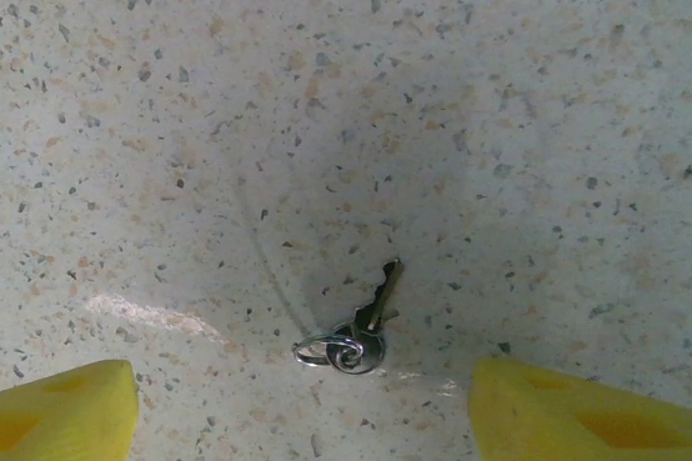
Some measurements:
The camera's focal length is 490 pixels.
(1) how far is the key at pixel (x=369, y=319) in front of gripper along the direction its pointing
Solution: 22 millimeters
